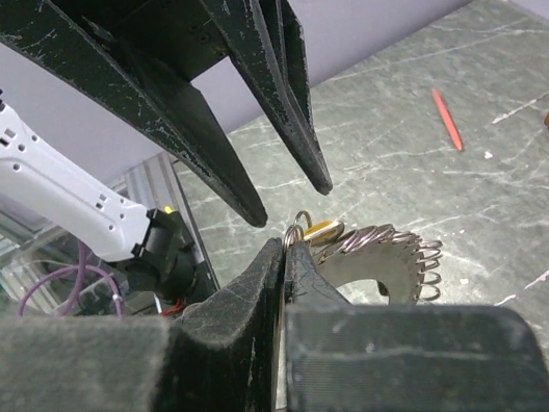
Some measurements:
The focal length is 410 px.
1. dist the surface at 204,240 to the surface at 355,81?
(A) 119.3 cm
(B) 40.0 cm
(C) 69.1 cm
(B) 40.0 cm
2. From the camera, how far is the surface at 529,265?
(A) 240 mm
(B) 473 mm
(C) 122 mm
(B) 473 mm
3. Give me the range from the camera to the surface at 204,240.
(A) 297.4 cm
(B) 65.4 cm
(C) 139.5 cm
(B) 65.4 cm
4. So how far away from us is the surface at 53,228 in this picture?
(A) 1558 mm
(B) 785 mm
(B) 785 mm
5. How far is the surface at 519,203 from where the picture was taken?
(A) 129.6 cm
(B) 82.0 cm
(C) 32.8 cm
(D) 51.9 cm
(D) 51.9 cm
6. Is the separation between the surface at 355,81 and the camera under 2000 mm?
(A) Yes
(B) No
(A) Yes
